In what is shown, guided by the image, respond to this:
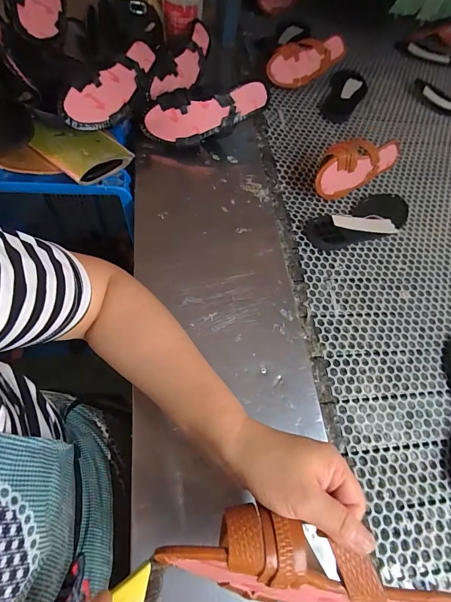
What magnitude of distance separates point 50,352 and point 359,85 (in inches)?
48.17

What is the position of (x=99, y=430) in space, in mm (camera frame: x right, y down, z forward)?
(-163, 167, 425)

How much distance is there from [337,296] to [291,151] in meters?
0.361

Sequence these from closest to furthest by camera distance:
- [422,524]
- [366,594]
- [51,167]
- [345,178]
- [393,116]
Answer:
1. [366,594]
2. [422,524]
3. [51,167]
4. [345,178]
5. [393,116]

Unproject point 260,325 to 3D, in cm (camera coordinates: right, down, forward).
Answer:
(5.0, 3.6, 47.4)

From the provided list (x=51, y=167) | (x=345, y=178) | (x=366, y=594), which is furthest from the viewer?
(x=345, y=178)

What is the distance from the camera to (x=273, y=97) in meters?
0.786

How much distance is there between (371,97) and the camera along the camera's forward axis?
2.869 feet

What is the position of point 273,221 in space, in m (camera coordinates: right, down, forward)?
(0.082, -0.138, 0.570)

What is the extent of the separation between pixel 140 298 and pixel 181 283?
0.167 m

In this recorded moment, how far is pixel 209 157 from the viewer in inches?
25.25

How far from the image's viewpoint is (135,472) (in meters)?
0.420

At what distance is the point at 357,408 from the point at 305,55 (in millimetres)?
811

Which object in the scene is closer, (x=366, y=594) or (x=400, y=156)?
(x=366, y=594)

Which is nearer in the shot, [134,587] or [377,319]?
[134,587]

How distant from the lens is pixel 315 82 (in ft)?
2.828

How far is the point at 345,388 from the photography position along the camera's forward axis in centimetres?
47.0

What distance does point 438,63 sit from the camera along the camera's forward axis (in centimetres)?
99.4

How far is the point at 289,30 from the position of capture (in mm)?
946

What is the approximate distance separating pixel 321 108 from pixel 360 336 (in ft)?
1.985

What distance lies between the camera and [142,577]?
0.244 metres

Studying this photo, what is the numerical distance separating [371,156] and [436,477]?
0.554m

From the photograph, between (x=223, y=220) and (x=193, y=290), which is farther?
(x=223, y=220)
